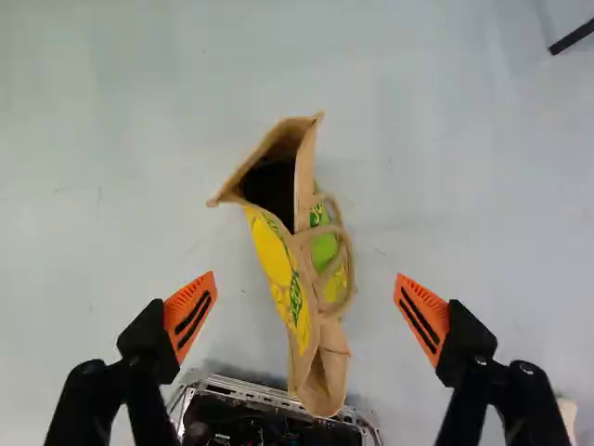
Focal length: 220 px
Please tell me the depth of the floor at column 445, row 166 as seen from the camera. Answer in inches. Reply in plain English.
Estimated at 24.8 in.
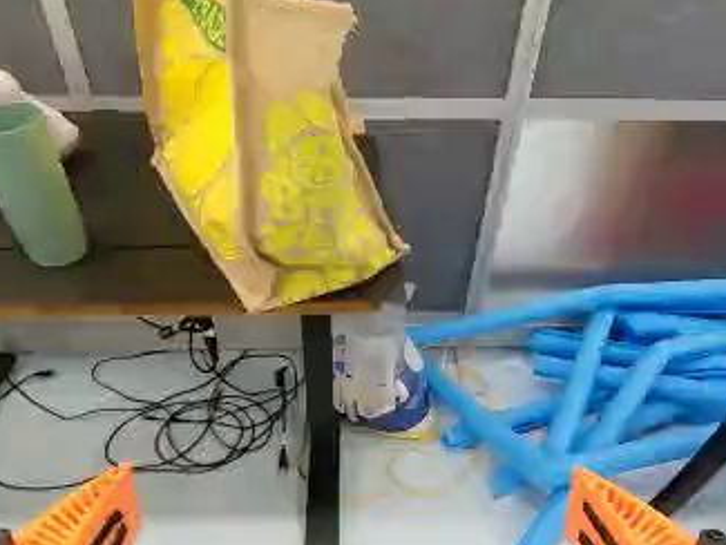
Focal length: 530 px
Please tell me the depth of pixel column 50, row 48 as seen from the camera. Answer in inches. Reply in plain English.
Estimated at 44.0 in.
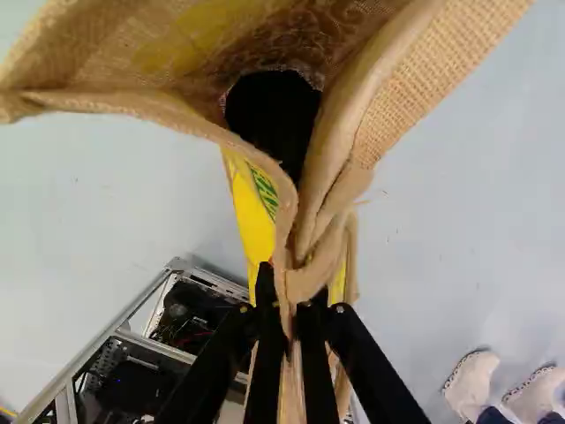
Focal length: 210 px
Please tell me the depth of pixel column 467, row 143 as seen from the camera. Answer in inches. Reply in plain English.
Estimated at 22.7 in.
